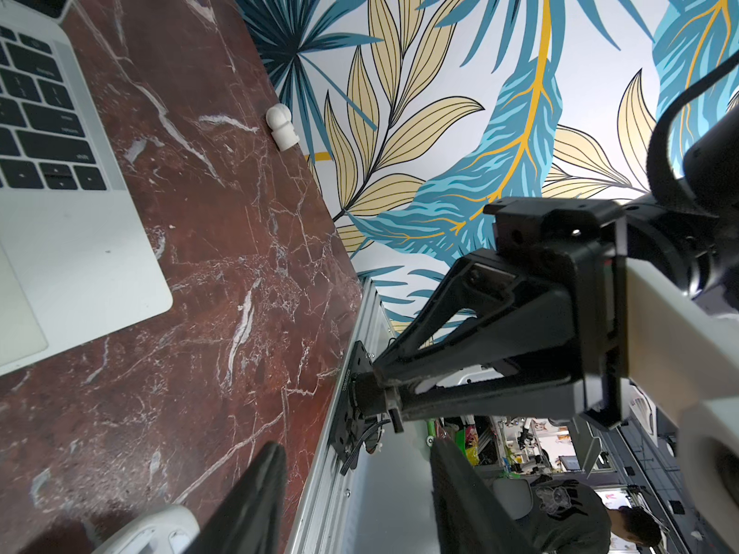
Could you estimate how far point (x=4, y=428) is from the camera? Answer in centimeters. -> 15.4 centimeters
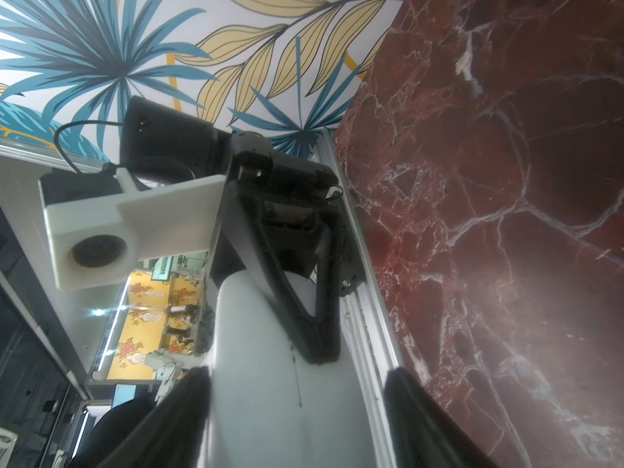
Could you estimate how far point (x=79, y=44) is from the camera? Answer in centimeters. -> 46.9 centimeters
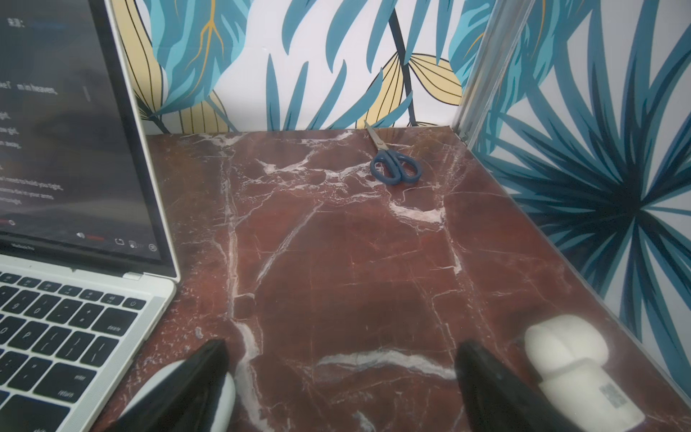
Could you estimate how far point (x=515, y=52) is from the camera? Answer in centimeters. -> 36.6 centimeters
